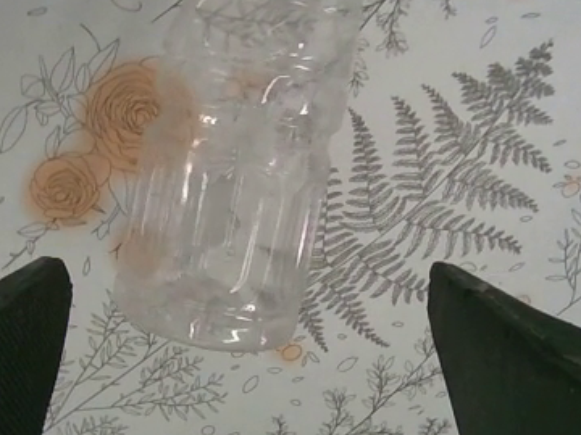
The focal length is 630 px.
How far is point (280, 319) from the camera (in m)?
0.28
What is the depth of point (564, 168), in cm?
26.6
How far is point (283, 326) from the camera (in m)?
0.28
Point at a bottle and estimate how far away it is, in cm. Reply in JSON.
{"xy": [263, 37], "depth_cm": 23.9}
